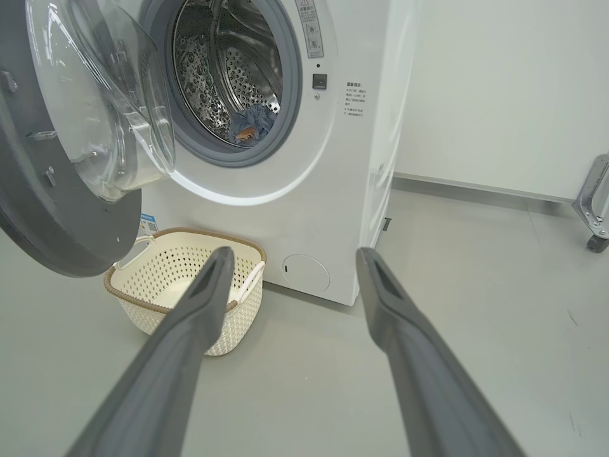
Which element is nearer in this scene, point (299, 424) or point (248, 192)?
point (299, 424)

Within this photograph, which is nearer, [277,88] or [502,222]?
[277,88]

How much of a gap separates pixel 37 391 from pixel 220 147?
548 mm

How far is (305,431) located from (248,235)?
1.179ft

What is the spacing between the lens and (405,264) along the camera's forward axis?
0.814 m

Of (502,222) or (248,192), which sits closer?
(248,192)

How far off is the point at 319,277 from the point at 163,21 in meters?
0.542

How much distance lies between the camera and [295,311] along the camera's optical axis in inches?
26.56

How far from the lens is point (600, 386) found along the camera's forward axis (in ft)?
1.822

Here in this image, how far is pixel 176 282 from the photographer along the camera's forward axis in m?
0.717

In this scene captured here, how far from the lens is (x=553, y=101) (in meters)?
0.854

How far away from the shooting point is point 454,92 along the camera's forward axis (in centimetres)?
91.5

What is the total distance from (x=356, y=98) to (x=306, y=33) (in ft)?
0.368

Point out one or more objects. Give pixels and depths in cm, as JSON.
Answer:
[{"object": "white wall", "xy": [510, 96], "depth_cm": 87.8}]

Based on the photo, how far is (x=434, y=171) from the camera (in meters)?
1.068

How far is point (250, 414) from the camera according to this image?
0.494 m

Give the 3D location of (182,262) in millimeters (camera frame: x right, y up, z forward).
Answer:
(-285, -79, 711)

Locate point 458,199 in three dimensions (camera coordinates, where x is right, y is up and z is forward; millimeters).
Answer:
(526, 99, 1109)
